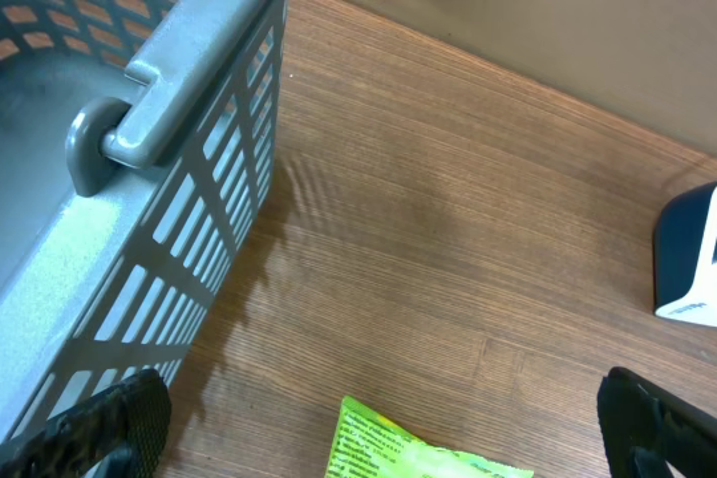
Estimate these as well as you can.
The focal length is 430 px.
Prompt: how much the gripper must go left-right, up-down and front-back for touching the green packet? I need it in cm.
Response: left by 0.5, down by 20.2, forward by 14.1

